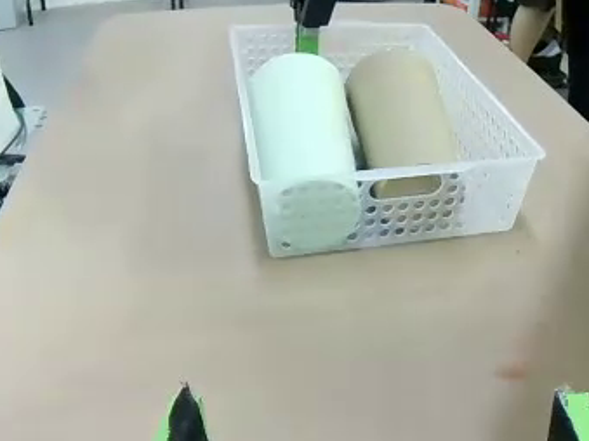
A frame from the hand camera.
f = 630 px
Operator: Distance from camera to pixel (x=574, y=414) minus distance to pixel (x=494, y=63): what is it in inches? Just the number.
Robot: -25.9
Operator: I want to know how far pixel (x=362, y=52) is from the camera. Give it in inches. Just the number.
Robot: 27.4
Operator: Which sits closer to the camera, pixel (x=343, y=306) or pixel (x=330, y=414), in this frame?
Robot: pixel (x=330, y=414)
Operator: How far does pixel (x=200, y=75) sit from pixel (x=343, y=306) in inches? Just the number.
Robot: 16.7
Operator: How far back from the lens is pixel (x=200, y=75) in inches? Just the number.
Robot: 29.1
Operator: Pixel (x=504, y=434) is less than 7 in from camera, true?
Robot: No.
